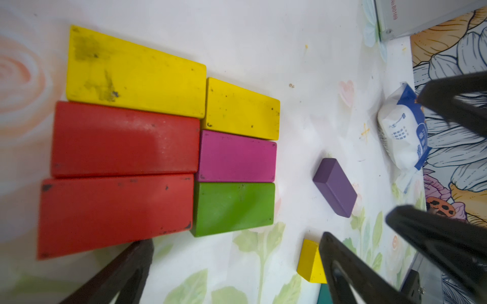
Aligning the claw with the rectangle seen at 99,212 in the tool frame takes 6.1 centimetres to the left and 3.0 centimetres up.
